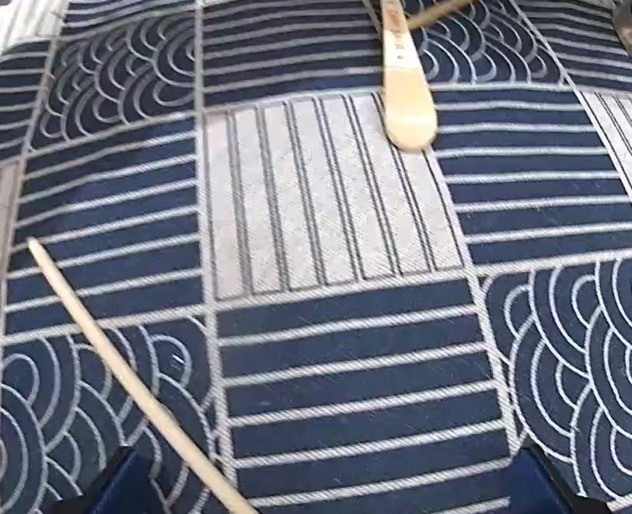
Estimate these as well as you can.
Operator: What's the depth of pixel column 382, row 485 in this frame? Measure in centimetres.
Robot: 11 centimetres from the camera.
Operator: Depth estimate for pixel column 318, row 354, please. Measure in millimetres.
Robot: 122 millimetres, roughly.
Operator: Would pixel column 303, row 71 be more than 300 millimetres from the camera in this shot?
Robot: No
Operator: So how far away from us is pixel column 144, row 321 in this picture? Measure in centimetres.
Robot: Pixel column 144, row 321 sits about 13 centimetres away.
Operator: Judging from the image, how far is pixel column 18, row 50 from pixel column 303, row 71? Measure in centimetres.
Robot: They're about 15 centimetres apart.
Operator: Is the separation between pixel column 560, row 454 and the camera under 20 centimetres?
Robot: Yes
